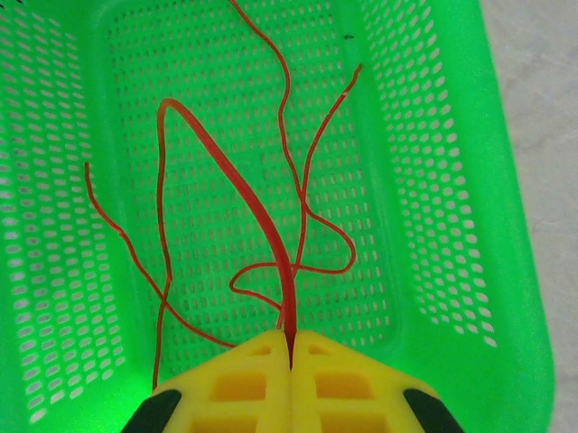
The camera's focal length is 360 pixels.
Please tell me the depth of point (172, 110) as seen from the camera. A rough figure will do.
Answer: Around 26 centimetres.
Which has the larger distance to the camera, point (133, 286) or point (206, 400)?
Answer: Point (133, 286).
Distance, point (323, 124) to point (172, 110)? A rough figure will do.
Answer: Around 11 centimetres.
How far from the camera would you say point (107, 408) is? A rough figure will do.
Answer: Around 22 centimetres.
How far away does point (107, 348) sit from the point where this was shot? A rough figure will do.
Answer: Around 23 centimetres.
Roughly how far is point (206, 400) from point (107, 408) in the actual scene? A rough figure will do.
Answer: Around 20 centimetres.
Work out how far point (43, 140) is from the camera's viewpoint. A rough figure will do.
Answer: Around 21 centimetres.
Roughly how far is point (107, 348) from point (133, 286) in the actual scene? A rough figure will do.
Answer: Around 4 centimetres.
